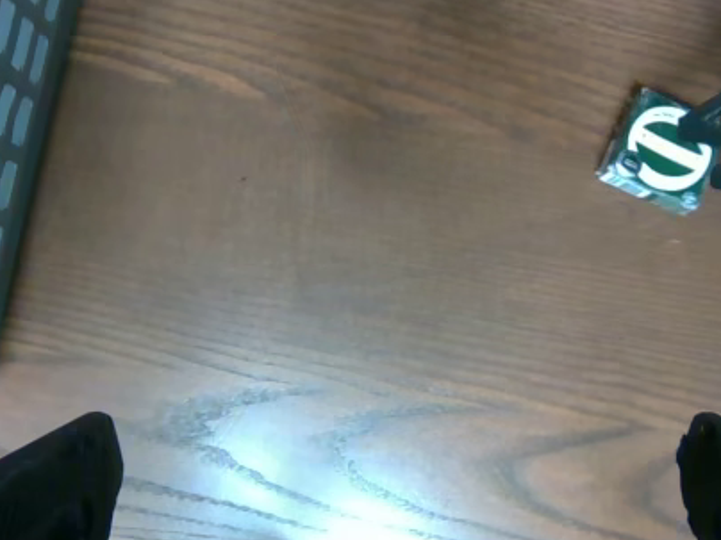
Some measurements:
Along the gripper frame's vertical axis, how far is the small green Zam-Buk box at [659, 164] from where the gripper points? 1.9 inches down
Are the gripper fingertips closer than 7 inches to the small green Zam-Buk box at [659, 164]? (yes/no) no
